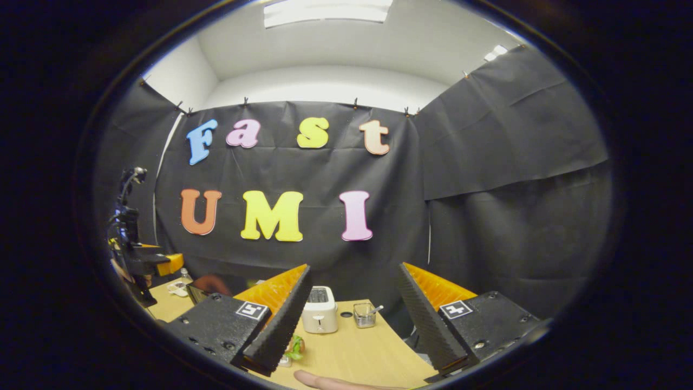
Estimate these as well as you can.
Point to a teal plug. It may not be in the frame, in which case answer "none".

none

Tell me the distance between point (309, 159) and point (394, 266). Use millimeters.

roughly 897 millimetres

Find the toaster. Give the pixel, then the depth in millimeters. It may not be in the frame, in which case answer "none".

(320, 310), 480 millimetres

